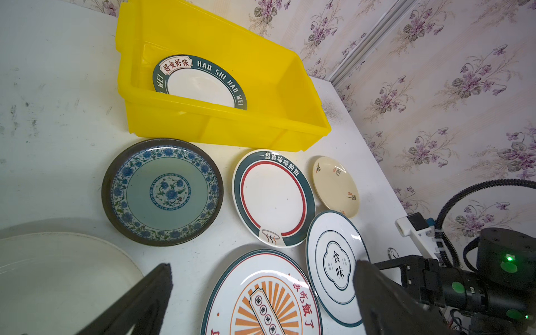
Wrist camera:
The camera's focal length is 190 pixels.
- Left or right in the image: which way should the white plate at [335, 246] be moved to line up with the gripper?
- left
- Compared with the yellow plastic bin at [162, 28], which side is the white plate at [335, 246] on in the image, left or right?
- right
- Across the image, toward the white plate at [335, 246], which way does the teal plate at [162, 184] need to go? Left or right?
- right
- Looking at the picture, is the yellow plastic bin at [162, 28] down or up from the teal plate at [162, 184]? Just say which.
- up
